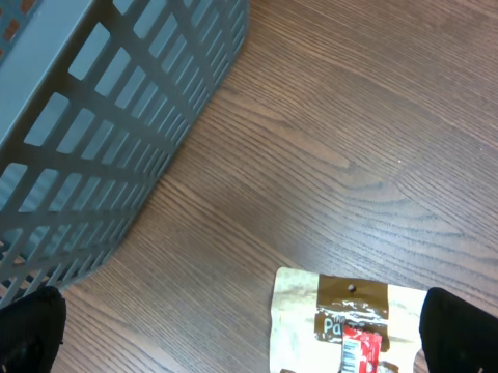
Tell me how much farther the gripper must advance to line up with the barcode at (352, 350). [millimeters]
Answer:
143 mm
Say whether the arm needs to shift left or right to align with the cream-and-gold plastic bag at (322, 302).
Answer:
right
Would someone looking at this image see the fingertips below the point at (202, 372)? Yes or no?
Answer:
no
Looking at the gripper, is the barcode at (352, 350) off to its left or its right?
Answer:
right
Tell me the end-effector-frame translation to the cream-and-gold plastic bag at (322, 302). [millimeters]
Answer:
right 83 mm, down 179 mm, forward 182 mm
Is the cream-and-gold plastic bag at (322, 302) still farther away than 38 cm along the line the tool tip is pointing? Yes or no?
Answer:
no
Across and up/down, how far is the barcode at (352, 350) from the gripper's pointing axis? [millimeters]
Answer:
right 106 mm, down 201 mm
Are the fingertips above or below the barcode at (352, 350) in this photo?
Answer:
above
